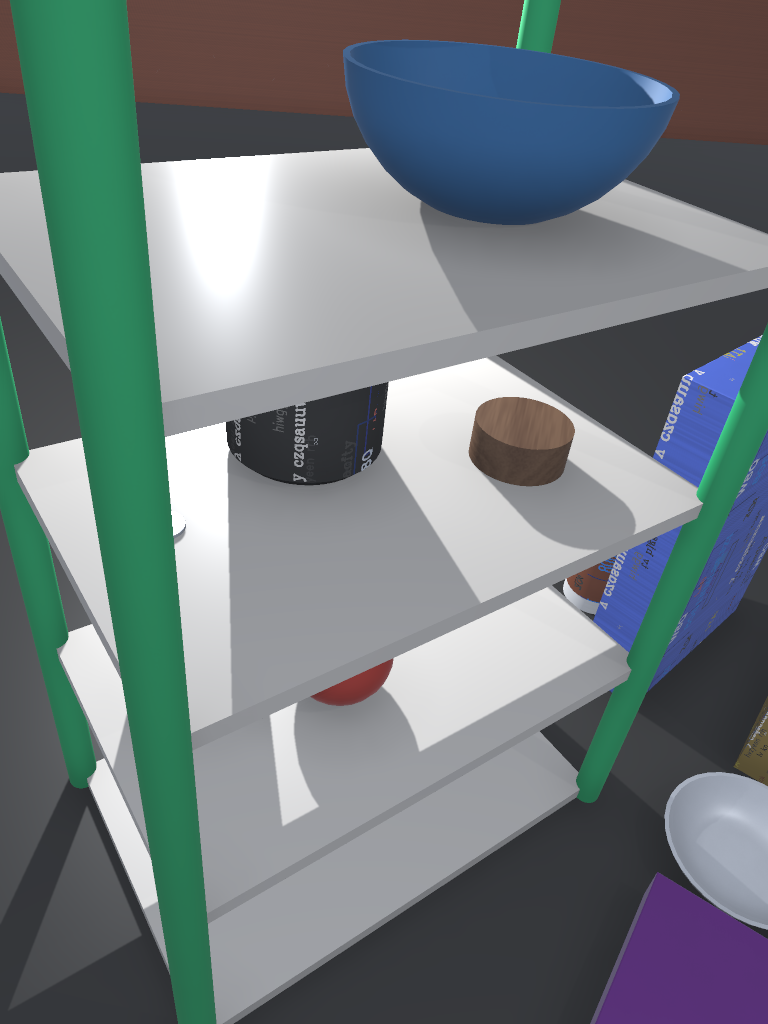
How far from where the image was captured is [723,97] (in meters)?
2.510

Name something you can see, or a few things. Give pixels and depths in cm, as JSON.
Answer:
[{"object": "cylinder", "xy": [520, 441], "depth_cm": 41.5}]

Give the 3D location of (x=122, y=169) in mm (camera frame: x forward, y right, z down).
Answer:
(154, -51, -67)

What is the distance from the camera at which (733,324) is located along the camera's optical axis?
1.369 meters

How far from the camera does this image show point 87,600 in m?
0.328

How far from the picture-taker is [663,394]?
1.136 m

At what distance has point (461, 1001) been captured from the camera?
48.0 cm

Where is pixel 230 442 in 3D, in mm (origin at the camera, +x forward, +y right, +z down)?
(410, -80, -36)

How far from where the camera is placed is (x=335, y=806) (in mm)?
414

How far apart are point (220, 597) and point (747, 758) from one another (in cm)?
48.3

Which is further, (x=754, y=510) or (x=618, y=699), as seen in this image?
(x=754, y=510)

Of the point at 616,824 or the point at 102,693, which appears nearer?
the point at 102,693

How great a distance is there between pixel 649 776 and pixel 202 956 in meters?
0.388

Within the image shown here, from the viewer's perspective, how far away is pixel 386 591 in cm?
34.9

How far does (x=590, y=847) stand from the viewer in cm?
56.8

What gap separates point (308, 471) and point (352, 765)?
16.6cm

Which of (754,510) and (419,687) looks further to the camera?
(754,510)

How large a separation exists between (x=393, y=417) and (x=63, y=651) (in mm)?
244
